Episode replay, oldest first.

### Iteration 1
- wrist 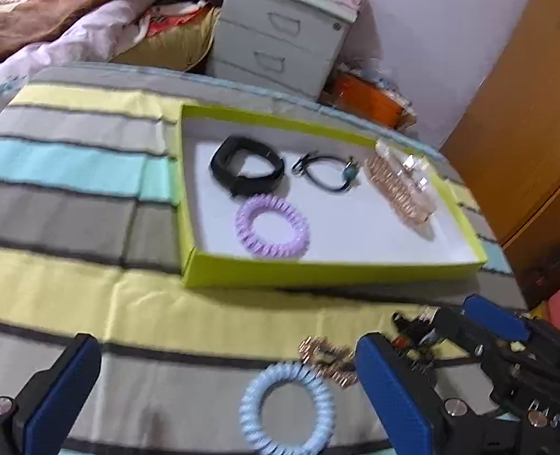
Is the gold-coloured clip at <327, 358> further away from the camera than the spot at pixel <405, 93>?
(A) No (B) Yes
A

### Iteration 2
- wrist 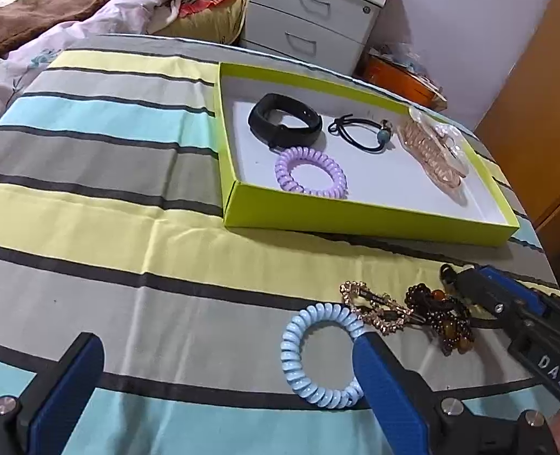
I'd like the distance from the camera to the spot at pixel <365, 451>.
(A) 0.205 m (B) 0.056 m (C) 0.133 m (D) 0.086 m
C
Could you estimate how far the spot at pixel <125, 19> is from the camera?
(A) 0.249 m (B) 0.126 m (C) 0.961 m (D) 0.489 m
D
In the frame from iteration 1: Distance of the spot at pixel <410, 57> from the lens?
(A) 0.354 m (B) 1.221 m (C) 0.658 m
B

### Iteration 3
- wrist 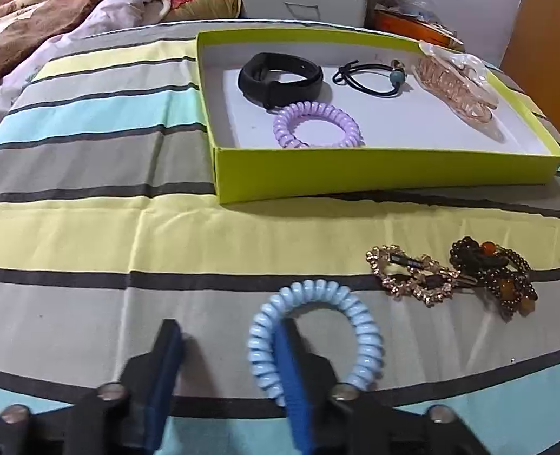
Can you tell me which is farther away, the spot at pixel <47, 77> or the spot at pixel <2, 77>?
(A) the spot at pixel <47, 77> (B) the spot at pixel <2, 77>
B
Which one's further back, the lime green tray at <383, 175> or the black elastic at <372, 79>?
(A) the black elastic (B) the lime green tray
A
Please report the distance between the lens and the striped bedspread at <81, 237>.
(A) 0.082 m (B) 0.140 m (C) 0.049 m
B
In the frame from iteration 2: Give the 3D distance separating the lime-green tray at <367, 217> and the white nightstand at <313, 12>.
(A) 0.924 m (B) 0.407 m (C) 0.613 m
A
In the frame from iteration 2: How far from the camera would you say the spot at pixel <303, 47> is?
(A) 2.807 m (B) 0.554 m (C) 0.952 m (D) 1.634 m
C

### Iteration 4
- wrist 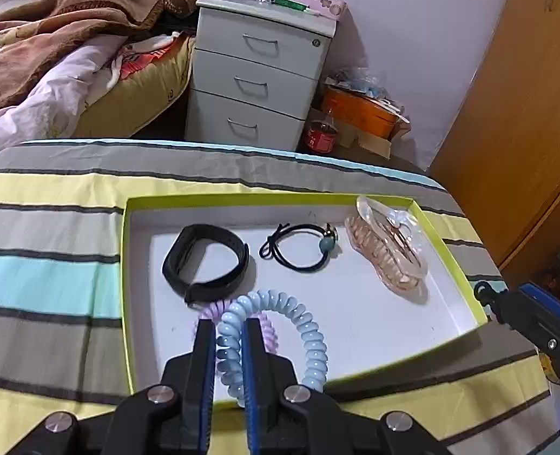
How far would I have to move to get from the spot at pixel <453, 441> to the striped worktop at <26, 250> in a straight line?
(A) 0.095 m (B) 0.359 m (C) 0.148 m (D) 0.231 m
B
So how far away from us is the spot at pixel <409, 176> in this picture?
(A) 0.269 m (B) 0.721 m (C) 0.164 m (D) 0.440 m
D
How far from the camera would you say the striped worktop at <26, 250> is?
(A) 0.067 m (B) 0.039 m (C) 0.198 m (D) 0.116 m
C

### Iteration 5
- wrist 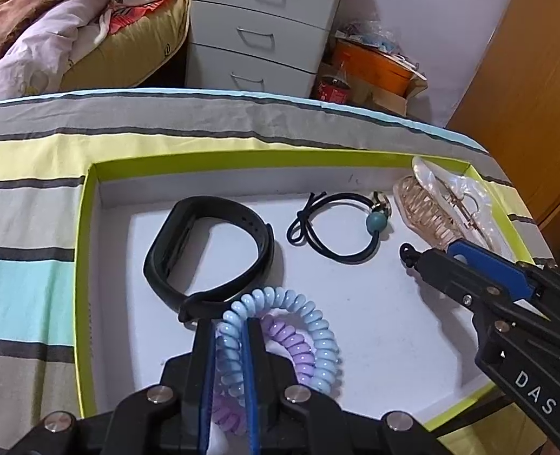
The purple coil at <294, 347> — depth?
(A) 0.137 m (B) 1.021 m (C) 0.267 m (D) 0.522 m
A
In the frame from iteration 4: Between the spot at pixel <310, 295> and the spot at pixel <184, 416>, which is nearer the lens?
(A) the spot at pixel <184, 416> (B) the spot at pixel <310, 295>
A

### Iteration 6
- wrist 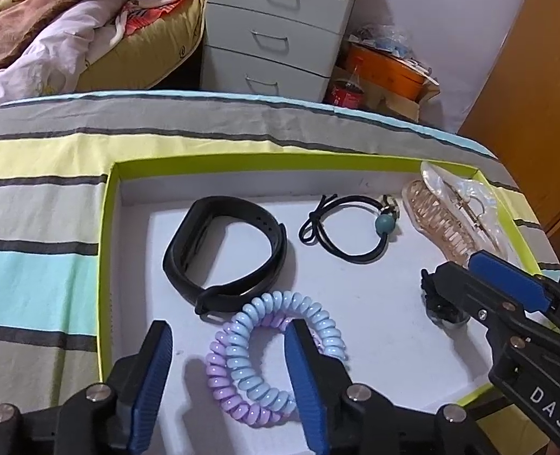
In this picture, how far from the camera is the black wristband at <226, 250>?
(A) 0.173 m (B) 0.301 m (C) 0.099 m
A
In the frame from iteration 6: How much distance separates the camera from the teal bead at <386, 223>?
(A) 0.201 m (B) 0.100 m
A
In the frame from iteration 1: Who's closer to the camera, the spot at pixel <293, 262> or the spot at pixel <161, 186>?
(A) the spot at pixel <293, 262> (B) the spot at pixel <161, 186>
A
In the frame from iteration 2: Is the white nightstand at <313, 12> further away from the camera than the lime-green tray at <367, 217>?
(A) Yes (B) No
A
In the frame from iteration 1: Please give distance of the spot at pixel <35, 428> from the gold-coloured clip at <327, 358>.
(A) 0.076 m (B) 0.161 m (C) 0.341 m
B
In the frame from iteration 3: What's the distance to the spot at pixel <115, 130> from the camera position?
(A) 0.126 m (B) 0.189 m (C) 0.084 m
B
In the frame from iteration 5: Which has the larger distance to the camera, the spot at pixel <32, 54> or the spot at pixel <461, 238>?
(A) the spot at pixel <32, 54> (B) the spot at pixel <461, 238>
A
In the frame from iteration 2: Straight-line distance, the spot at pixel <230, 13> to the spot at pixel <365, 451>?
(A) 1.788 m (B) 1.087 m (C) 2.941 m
B
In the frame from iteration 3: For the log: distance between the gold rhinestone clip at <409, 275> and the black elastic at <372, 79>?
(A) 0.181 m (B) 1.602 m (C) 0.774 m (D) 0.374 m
A
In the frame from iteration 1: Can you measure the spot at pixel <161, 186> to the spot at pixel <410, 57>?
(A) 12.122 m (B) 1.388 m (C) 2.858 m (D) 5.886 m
B
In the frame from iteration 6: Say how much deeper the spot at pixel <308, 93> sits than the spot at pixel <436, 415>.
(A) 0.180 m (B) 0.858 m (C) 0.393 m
B
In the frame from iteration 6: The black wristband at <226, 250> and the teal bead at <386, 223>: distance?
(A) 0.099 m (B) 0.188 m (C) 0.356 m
A
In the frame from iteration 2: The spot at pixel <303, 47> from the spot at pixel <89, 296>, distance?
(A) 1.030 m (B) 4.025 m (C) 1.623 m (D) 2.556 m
A
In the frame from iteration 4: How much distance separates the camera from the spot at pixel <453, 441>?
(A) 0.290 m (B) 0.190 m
B
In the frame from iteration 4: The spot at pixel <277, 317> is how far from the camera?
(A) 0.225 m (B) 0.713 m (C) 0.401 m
A
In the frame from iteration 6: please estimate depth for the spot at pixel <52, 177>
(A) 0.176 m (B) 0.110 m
A
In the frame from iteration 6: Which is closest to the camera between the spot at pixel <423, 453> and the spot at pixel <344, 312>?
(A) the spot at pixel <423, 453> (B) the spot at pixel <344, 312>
A
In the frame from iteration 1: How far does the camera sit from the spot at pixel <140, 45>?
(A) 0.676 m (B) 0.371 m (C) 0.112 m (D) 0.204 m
A
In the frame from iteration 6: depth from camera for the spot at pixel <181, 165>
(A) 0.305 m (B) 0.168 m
B
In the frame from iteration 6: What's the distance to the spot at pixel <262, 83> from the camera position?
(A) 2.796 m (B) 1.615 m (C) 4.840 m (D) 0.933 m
D
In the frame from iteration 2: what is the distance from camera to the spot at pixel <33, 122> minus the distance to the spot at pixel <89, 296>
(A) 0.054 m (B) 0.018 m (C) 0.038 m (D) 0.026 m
A
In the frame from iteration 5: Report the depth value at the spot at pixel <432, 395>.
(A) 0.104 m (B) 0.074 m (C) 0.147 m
C
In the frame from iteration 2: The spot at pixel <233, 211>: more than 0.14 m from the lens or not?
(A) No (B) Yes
B
